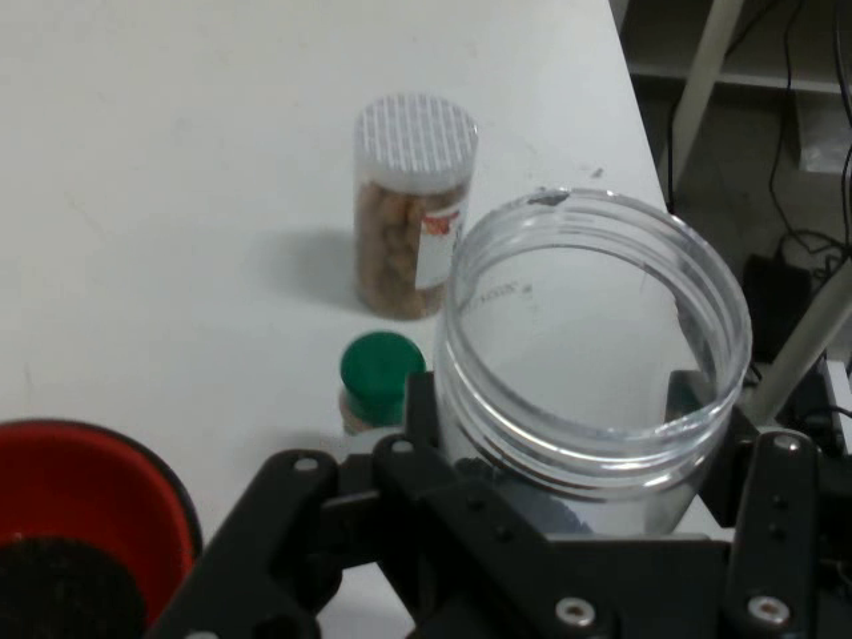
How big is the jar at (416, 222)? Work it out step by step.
True size ≈ 12.8 cm
Edge pixels: (416, 95), (416, 317)
Size in pixels = 317 − 95 = 222 px
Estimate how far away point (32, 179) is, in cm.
54.2
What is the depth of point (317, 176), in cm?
56.3
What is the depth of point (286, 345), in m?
0.466
